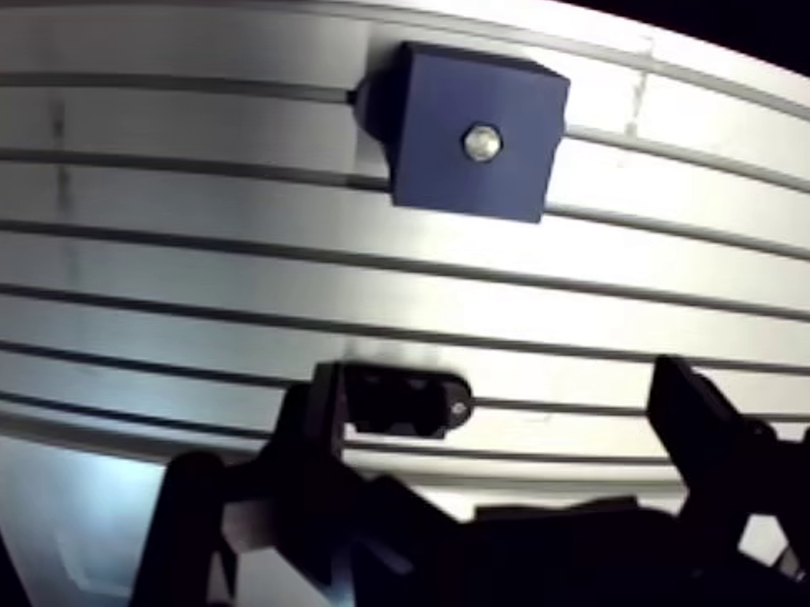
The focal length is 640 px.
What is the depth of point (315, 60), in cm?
33.4
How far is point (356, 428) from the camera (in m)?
0.423
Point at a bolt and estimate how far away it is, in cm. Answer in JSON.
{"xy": [483, 140], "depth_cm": 28.4}
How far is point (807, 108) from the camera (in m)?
0.350
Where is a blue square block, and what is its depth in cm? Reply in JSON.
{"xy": [454, 88], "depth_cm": 27.7}
